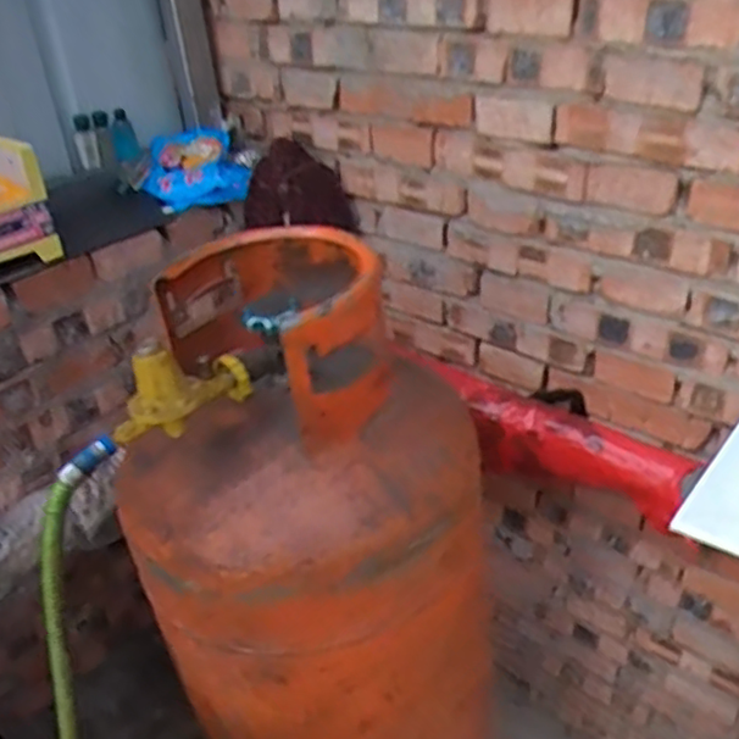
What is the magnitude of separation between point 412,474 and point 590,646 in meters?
0.743

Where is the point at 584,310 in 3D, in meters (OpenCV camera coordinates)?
(0.287, -0.079, 1.019)

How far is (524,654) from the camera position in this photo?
4.747 ft

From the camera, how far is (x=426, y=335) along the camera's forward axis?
124.4cm

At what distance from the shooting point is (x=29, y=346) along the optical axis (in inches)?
43.70

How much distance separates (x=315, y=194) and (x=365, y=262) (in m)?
0.498

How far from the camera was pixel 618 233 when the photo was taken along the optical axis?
3.082ft

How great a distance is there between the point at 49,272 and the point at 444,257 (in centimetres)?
57.6

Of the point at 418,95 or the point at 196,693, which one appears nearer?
the point at 196,693

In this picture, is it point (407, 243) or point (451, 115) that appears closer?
point (451, 115)

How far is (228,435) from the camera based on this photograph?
2.569 feet

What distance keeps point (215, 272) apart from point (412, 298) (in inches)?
16.99

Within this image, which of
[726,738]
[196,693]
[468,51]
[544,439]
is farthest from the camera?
[726,738]

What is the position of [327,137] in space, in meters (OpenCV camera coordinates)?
(-0.064, -0.352, 1.161)

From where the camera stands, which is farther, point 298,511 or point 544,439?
point 544,439

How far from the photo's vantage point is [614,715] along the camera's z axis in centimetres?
134.1

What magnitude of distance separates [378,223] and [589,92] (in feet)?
1.366

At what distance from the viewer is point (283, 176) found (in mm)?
1146

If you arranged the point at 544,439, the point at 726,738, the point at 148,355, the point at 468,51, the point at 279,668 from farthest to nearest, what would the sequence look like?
the point at 726,738, the point at 544,439, the point at 468,51, the point at 279,668, the point at 148,355

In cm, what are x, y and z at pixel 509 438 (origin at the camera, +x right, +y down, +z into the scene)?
(20.0, 9.9, 109.6)

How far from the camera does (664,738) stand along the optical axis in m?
1.281

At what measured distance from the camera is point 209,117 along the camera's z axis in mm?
1344

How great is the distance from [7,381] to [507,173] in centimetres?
76.5
